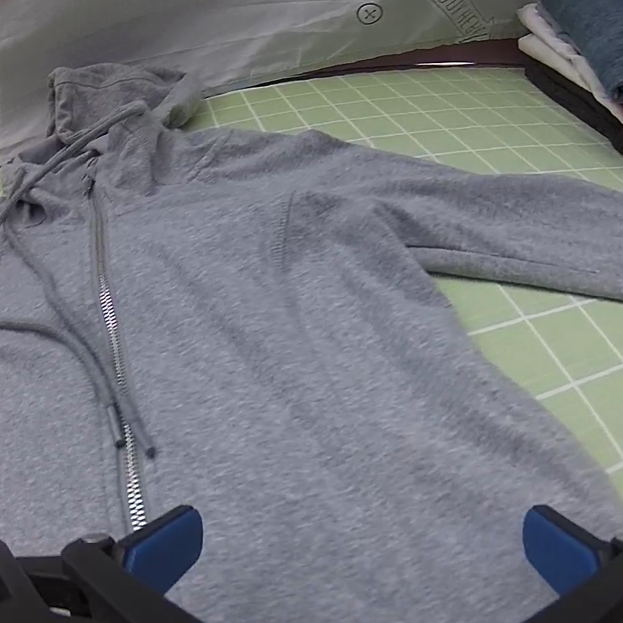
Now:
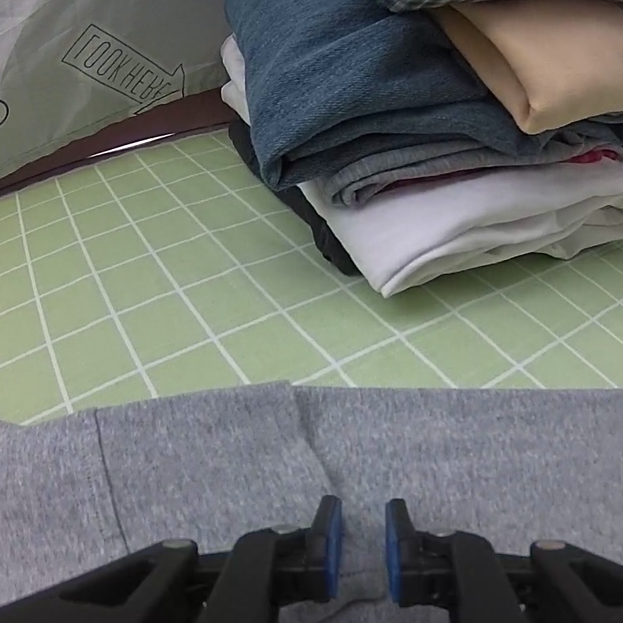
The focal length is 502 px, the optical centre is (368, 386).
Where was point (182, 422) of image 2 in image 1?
[586, 189]
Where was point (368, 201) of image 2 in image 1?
out of view
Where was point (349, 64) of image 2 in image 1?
out of view
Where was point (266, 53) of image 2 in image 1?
[598, 29]
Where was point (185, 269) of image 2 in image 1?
[540, 137]
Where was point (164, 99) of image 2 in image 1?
[478, 37]
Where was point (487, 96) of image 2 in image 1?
out of view
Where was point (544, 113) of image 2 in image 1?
out of view
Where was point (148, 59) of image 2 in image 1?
[476, 7]
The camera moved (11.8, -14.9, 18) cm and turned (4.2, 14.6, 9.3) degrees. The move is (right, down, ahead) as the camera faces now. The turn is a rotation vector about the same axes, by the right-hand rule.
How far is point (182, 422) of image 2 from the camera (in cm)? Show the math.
Match in image 1: (586, 189)
Lens distortion: too large to triangulate
Estimated depth ≈ 17.7 cm
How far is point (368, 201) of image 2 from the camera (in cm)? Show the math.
Match in image 1: out of view, so can't triangulate
Estimated depth ≈ 23.6 cm
